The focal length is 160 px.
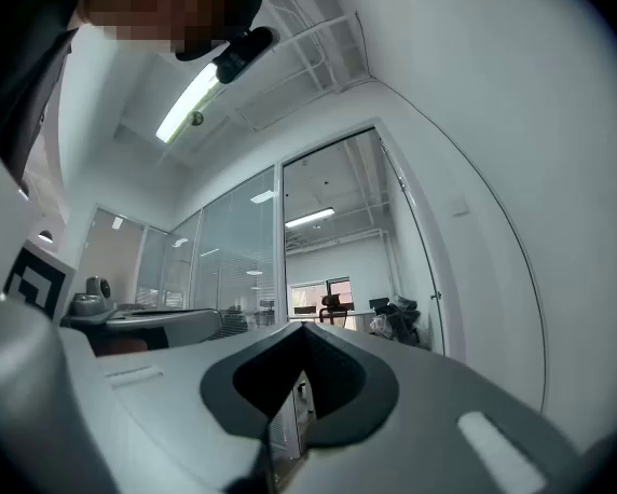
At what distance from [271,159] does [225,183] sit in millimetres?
745

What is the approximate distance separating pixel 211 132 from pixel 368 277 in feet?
16.739

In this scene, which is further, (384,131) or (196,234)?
(196,234)

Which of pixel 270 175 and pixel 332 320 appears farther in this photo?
pixel 332 320

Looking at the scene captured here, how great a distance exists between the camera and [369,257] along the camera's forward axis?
187.43 inches

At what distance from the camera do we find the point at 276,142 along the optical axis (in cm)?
165.4

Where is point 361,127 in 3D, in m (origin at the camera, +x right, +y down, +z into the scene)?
(0.463, -1.033, 1.188)

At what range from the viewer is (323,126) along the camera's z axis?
1427 mm

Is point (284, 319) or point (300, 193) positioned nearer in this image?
point (284, 319)

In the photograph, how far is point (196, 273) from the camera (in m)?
1.732

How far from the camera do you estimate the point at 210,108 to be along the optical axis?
6.010 feet

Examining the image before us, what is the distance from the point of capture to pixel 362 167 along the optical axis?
10.293 ft

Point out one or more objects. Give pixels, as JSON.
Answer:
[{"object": "glass door", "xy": [242, 260]}]

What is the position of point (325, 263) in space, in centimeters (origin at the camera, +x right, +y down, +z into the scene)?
(55.7, 56.1, 541.4)

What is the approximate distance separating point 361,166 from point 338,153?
592 millimetres

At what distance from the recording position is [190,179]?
271.3 cm

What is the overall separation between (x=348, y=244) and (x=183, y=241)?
14.442 ft

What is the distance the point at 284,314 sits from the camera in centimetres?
103.0
